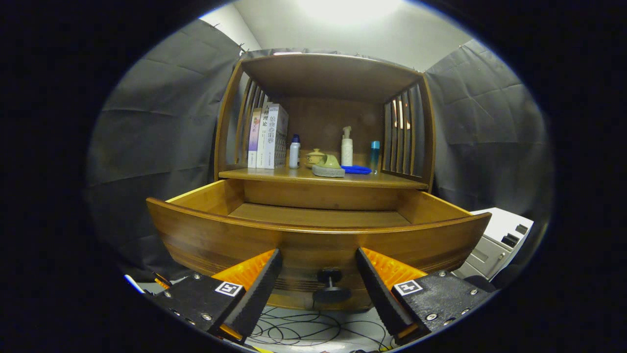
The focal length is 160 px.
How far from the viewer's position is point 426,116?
32.8 cm

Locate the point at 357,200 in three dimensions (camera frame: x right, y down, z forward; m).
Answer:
(0.113, 0.056, 0.442)

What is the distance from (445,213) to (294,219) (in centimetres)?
34.0

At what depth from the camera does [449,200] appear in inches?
34.19

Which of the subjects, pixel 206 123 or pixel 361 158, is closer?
pixel 361 158

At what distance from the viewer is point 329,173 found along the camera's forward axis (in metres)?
0.38

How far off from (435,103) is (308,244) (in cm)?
148.7

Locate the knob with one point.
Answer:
(330, 284)

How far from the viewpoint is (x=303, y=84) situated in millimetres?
487

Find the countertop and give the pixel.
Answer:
(387, 180)

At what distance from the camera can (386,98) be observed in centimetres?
53.4

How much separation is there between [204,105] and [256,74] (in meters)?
0.65

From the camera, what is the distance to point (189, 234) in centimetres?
13.8

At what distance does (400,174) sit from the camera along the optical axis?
0.49 metres

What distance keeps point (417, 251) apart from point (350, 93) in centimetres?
64.5

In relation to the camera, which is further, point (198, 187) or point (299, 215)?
point (198, 187)

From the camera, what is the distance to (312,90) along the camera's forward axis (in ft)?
1.80

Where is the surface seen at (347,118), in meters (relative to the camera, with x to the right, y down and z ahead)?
(0.130, -0.321, 0.642)

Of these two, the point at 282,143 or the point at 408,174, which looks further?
the point at 282,143
